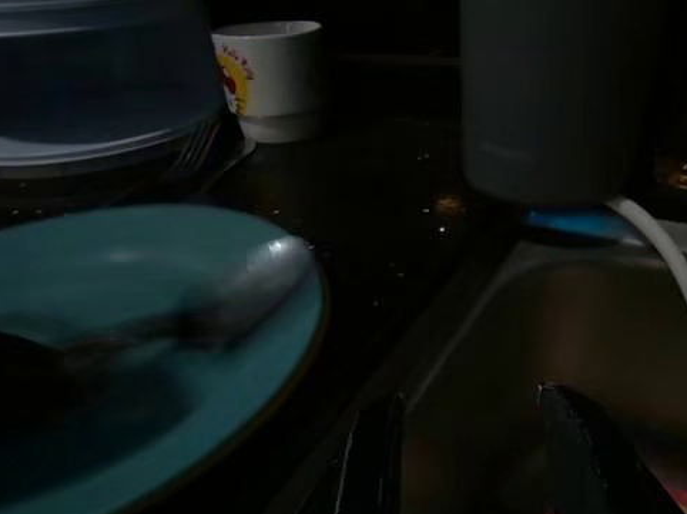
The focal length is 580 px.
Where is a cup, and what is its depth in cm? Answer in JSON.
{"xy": [268, 60], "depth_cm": 43.1}
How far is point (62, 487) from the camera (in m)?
0.171
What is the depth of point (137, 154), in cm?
44.1
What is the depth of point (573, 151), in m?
0.340
